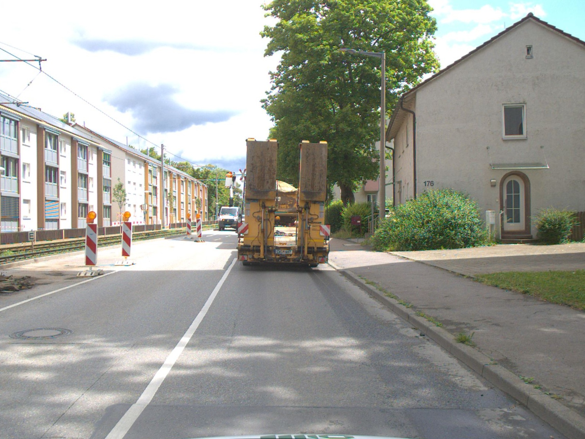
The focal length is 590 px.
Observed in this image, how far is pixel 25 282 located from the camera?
41.9ft

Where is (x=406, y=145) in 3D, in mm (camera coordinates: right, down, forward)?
(5693, -3504, 29562)

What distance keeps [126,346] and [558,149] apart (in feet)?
71.3

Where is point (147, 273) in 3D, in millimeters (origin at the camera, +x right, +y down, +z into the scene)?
(-3885, 1364, 15737)

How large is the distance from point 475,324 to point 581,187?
61.8 feet

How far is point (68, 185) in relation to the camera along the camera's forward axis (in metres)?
51.9

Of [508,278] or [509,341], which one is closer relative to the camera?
[509,341]

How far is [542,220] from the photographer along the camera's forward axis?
902 inches

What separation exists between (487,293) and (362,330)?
345 centimetres

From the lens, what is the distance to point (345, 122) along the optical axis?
36.1 metres

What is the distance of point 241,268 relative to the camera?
1694cm

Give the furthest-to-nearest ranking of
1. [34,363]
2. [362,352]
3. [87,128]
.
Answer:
1. [87,128]
2. [362,352]
3. [34,363]

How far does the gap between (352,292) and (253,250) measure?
4486 mm

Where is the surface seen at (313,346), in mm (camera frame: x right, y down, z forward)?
(256, 1453, 7124)

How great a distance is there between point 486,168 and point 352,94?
660 inches

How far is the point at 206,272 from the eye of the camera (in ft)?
51.8

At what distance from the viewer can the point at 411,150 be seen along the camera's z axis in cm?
2719

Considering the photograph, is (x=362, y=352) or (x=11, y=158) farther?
(x=11, y=158)

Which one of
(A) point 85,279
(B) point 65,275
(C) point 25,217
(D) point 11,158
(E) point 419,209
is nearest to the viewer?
(A) point 85,279

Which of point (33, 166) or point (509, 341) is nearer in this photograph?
point (509, 341)

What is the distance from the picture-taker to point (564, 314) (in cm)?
824

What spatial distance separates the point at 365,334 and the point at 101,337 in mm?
3442

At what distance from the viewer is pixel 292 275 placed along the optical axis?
15354mm
